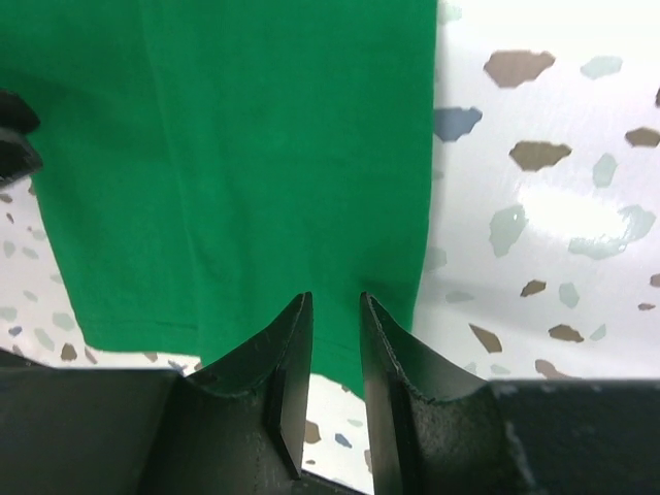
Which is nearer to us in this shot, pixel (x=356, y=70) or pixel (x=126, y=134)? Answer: Looks like pixel (x=356, y=70).
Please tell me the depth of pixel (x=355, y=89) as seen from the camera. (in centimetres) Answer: The depth is 14.8 centimetres.
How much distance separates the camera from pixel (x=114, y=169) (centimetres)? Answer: Close to 19.5 centimetres.
